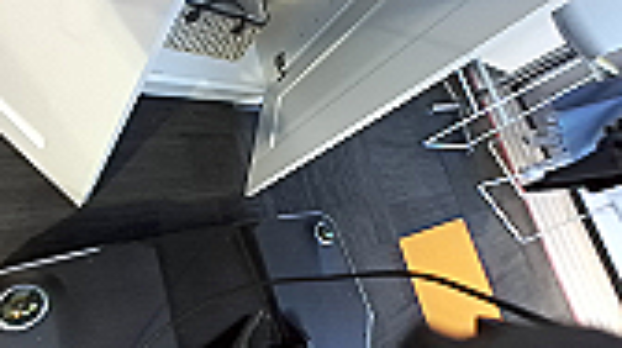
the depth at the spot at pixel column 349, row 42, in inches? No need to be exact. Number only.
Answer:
31
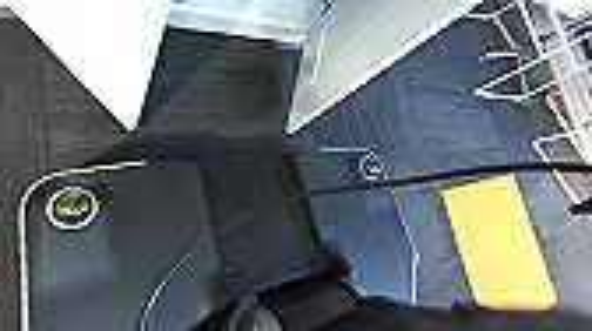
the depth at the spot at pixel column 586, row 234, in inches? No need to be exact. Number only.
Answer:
72
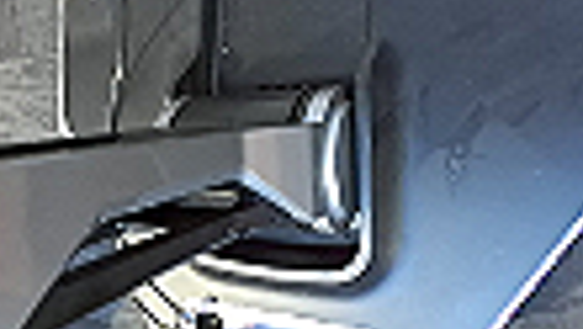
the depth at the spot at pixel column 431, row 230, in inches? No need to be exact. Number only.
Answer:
17
